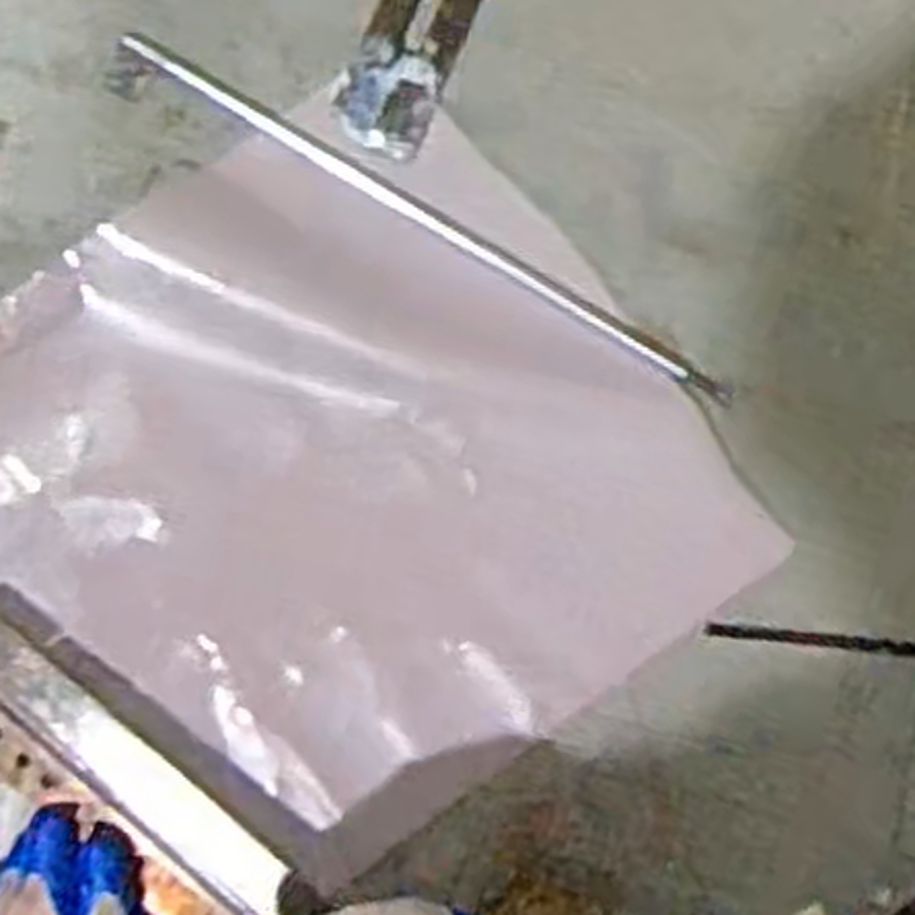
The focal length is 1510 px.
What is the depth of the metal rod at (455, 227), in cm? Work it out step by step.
Opposite edges: (121, 37), (728, 398)
True span ≈ 32.9 cm
Apparent span = sqrt((728 - 121)^2 + (398 - 37)^2) = 706 px
Distance from the camera = focal length * true span / apparent span = 1510 * 32.9 / 706 = 70.4 cm
